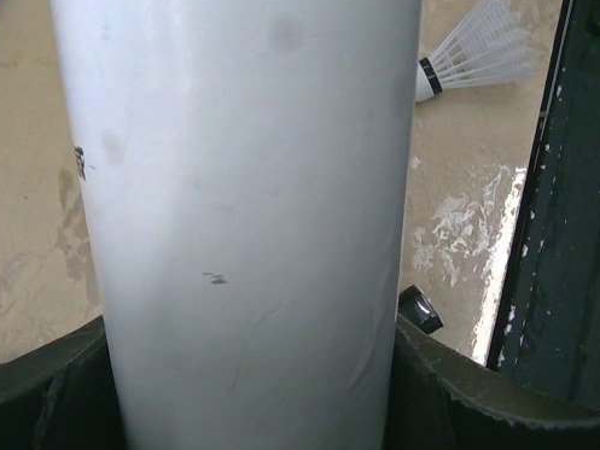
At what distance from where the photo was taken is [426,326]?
274 mm

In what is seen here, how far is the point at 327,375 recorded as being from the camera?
8.0 cm

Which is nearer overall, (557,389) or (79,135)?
(79,135)

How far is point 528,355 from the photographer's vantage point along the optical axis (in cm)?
27.9

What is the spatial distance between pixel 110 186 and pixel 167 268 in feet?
0.050

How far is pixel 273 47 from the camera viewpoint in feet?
0.199

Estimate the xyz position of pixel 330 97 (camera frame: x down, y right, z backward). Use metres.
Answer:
(-0.018, 0.004, -0.065)

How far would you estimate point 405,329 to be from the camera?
0.363 ft

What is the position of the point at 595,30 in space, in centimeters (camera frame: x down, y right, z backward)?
(-13.2, 20.1, -32.4)

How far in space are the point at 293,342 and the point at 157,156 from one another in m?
0.036

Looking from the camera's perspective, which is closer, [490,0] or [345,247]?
[345,247]

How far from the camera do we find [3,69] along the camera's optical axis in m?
0.409

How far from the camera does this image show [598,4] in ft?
1.069

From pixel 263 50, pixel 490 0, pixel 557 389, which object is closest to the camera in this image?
pixel 263 50

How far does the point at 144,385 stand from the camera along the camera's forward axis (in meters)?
0.082

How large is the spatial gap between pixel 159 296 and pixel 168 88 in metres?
0.032

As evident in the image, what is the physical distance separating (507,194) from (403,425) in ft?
0.812

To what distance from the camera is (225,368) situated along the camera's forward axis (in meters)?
0.075

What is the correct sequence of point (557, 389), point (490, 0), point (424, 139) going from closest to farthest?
point (557, 389), point (490, 0), point (424, 139)

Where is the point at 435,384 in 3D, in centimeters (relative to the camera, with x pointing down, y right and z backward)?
(2.7, 2.3, -8.1)

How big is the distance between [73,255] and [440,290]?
26.5 cm

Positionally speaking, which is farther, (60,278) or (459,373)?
(60,278)

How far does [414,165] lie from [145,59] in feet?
0.924
